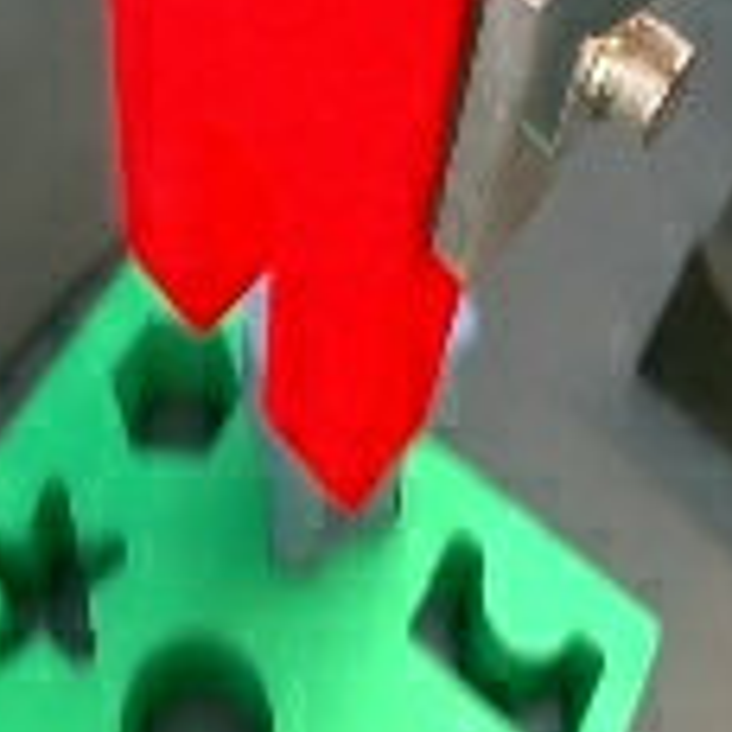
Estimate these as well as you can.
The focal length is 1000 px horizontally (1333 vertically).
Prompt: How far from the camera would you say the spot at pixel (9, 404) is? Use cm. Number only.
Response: 43.4

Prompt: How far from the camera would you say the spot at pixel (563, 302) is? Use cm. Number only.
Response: 49.2

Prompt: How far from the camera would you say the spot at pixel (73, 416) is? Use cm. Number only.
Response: 38.3

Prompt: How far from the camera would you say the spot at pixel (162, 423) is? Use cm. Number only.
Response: 44.1

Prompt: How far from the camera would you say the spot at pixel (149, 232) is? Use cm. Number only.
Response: 19.8

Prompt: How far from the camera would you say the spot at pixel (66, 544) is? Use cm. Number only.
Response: 39.8

